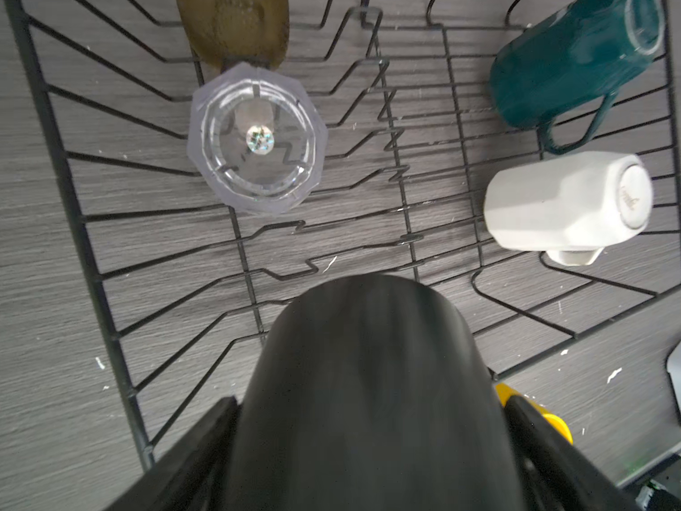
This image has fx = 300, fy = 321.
<question>distance camera the spot at pixel (x=589, y=394)
[cm] Answer in JSON.</question>
<answer>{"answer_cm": 40.1}</answer>
<question>Give me the depth of the spot at pixel (x=31, y=252). [cm] Answer in JSON.</question>
<answer>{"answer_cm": 23.1}</answer>
<question>So how far is the spot at pixel (x=458, y=124) from the spot at pixel (x=385, y=170)? [cm] Answer in JSON.</question>
<answer>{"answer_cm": 9.8}</answer>
<question>Between the spot at pixel (x=493, y=176) and the spot at pixel (x=589, y=394), how far is it? [cm] Answer in JSON.</question>
<answer>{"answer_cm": 33.2}</answer>
<question>distance from camera to the spot at pixel (x=493, y=176)? [cm] Answer in JSON.</question>
<answer>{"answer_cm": 32.5}</answer>
